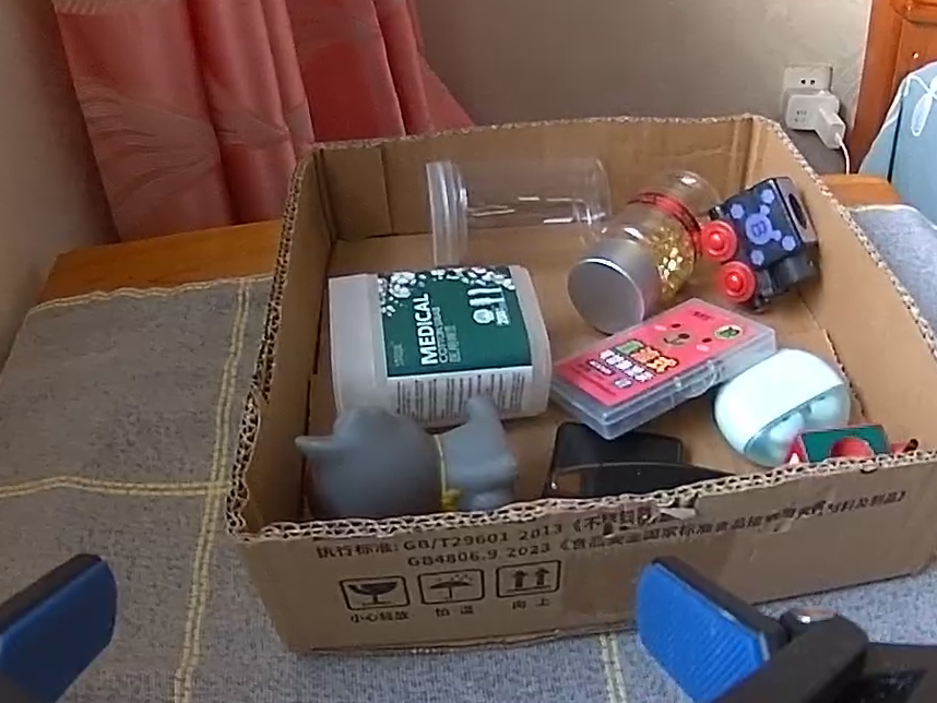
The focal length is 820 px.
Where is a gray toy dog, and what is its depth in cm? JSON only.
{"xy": [377, 467], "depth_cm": 26.5}
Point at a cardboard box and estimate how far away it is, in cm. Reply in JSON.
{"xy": [535, 566], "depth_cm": 23.9}
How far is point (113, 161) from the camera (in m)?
0.57
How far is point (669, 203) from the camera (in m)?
0.36
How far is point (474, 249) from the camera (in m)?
0.43
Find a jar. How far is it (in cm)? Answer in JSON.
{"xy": [638, 265], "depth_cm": 33.7}
